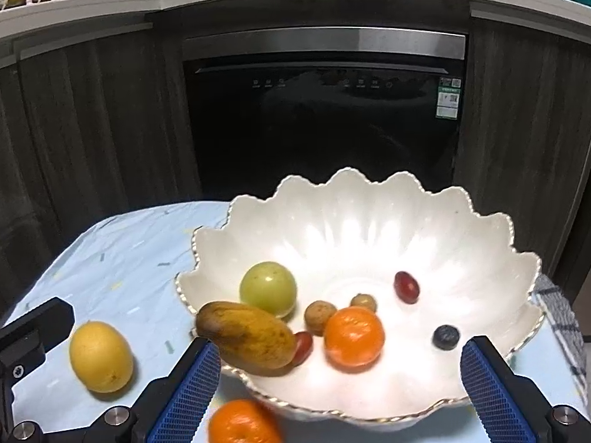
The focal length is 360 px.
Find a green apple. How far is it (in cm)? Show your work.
Pixel: (269, 288)
Endpoints: (243, 275), (296, 299)
Size in the image = √((296 − 243)² + (299 − 275)²) = 58 px
Real size ≈ 4.6 cm
Depth = focal length × real size ÷ size in the image = 360 × 4.6 ÷ 58 = 28.6 cm
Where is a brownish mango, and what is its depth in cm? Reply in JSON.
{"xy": [245, 338], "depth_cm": 20.9}
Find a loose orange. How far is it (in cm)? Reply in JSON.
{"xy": [245, 436], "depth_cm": 18.5}
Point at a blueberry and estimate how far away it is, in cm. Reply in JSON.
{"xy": [445, 336], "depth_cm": 26.7}
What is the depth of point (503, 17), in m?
0.537
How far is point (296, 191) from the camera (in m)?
0.374
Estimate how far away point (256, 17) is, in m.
0.600
